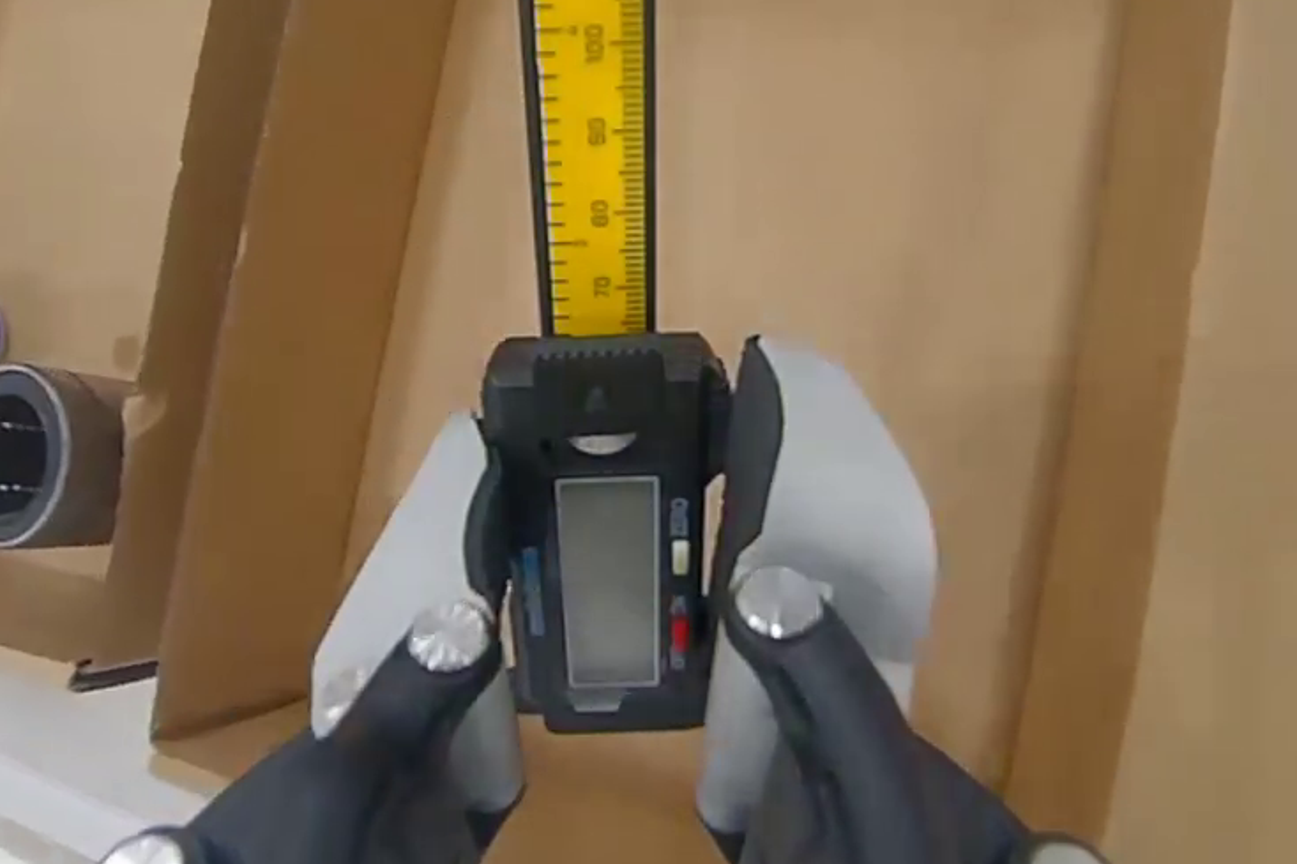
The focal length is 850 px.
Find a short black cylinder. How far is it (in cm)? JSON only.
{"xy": [32, 451], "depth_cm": 23.9}
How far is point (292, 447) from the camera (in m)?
0.243
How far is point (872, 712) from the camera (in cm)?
7.7
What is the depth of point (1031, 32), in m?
0.226
